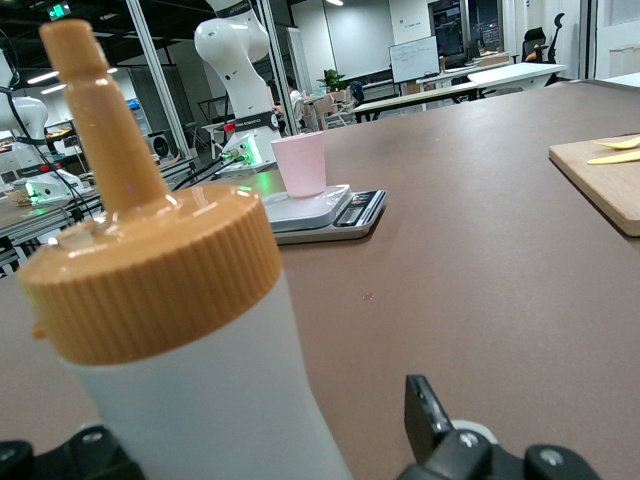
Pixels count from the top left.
<question>Should the camera pan right to bring the bottle at [158, 297] to the centre of the shot?</question>
<answer>No.</answer>
<question>If I flick the bottle at [158, 297] sideways toward whichever left-or-right border of the image is closest, does it go left or right?</question>
<answer>Left.</answer>
<question>First claim: the bottle at [158, 297] is not nearer the camera than the pink cup at [301, 152]. Second claim: the pink cup at [301, 152] is not nearer the camera than the bottle at [158, 297]. Which is mistaken, the second claim or the first claim?</question>
<answer>The first claim.</answer>
